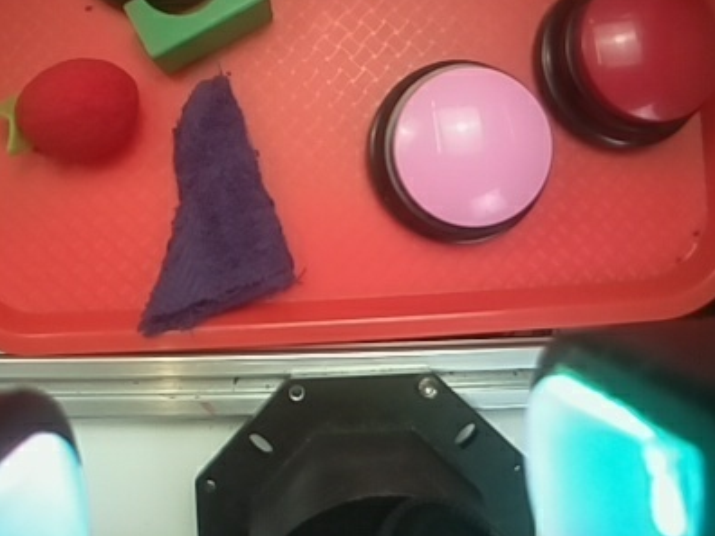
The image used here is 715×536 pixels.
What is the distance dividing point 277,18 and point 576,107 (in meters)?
0.157

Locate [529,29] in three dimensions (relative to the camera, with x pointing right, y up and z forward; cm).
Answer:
(9.0, 12.2, 30.2)

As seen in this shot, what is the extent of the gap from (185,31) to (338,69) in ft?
0.260

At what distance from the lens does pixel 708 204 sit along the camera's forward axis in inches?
12.38

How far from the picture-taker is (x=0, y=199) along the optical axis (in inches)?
11.57

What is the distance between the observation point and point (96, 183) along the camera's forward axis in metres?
0.298

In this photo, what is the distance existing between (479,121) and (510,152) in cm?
2.0

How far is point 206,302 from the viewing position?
0.292m

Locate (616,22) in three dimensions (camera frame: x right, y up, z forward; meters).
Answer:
(0.120, 0.112, 0.269)

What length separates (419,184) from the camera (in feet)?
0.909

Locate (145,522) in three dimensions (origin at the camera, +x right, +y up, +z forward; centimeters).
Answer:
(-11.0, -13.3, 30.9)

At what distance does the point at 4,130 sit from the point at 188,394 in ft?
0.557

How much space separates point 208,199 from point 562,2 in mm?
203

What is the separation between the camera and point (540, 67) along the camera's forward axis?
298mm

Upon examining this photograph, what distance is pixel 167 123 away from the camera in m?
0.299

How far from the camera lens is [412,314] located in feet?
0.972

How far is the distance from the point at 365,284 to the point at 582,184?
122 millimetres

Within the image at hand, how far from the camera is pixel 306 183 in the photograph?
0.301m
